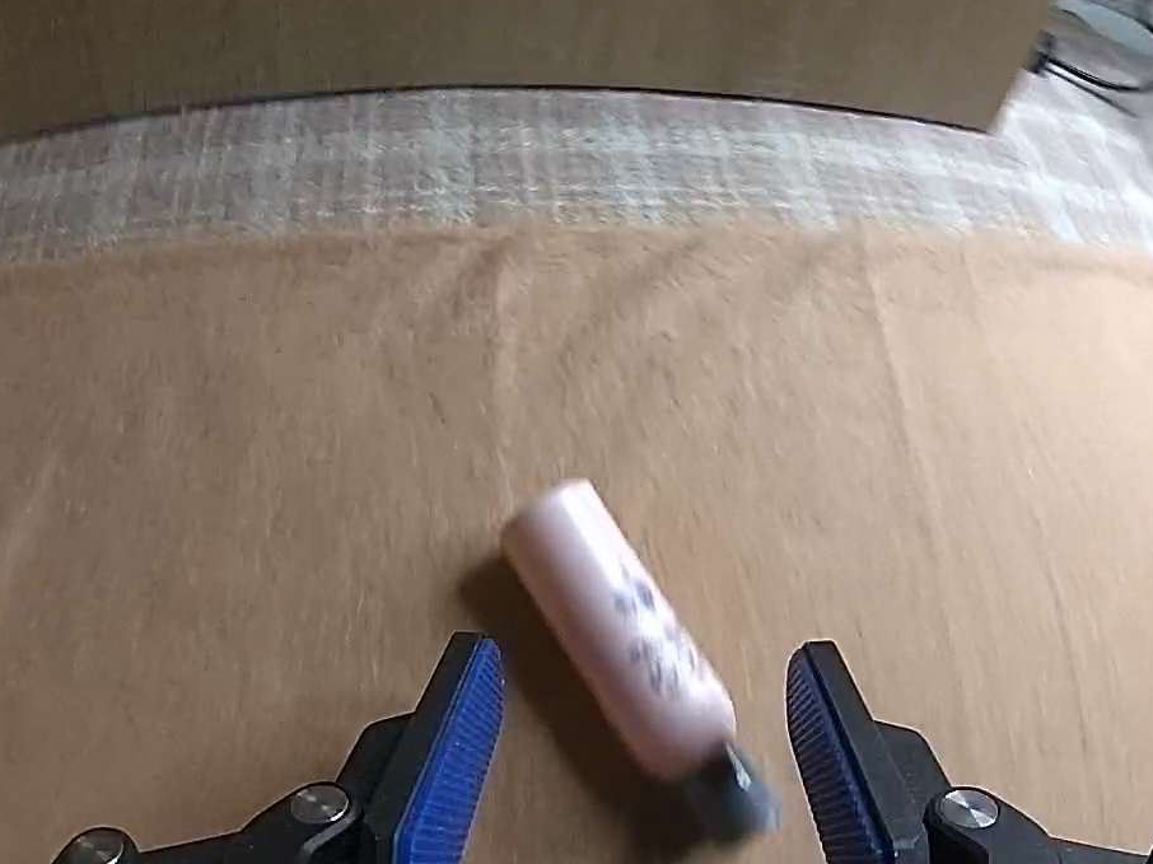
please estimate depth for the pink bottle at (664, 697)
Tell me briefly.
The depth of the pink bottle at (664, 697) is 12.6 cm.

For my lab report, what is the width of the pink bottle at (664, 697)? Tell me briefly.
Side to side, the width of the pink bottle at (664, 697) is about 1.9 cm.

